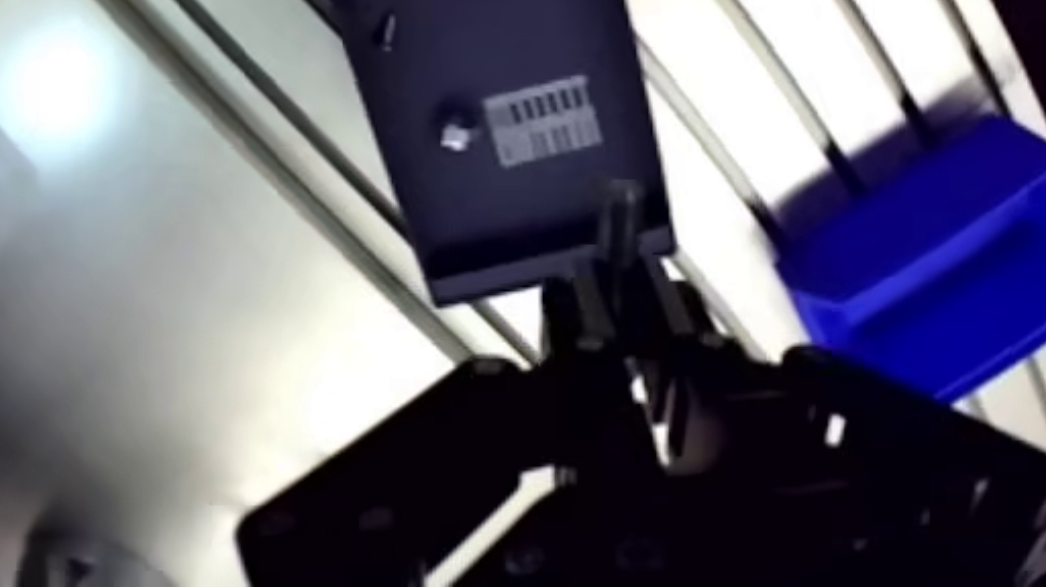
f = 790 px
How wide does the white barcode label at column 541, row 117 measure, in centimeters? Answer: ~3.5 centimeters
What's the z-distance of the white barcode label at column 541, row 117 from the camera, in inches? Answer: ~14.7 inches
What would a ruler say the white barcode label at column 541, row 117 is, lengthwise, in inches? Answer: ~2.0 inches
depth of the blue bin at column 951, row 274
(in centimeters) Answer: ~40.2 centimeters
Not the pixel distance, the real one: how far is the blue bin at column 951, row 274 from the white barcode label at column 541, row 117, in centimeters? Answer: ~26.5 centimeters
